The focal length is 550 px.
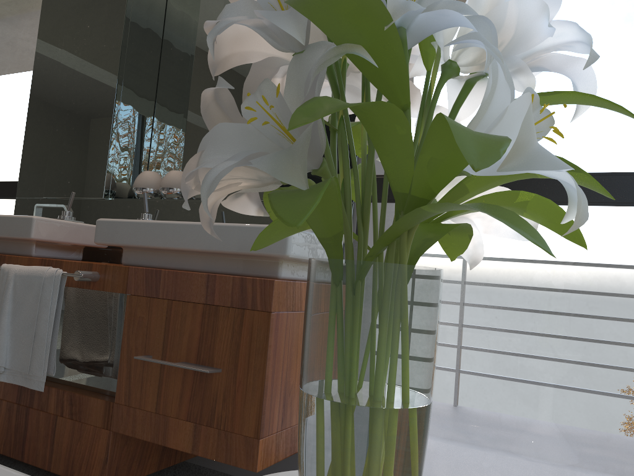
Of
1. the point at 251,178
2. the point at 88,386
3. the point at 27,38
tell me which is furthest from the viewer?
the point at 27,38

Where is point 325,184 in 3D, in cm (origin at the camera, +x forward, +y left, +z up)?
(42, -1, 4)

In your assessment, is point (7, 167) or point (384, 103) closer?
point (384, 103)

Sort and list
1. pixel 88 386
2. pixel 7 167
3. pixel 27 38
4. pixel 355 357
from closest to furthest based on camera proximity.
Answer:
pixel 355 357 → pixel 88 386 → pixel 7 167 → pixel 27 38

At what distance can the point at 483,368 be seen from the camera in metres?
3.73

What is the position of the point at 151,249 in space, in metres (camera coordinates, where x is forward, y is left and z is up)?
(1.75, 0.53, -0.05)

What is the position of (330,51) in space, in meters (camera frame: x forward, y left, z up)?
(0.47, -0.01, 0.16)

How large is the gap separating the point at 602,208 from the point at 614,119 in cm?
64

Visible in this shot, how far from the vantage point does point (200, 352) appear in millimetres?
1489

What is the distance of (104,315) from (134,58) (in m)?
1.30

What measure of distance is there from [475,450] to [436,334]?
20.6ft

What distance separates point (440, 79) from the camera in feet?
1.90

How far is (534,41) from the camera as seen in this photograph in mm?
576

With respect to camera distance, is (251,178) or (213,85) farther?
(213,85)

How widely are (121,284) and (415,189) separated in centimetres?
135

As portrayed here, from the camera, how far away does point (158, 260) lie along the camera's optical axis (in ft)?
5.70

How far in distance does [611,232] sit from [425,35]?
149 inches

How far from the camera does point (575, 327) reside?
3711 millimetres

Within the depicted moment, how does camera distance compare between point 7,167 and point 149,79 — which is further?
point 7,167

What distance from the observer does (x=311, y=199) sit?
407mm

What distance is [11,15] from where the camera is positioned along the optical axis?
7.62 meters

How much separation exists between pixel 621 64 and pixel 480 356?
2.27 meters

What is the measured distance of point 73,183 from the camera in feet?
8.09
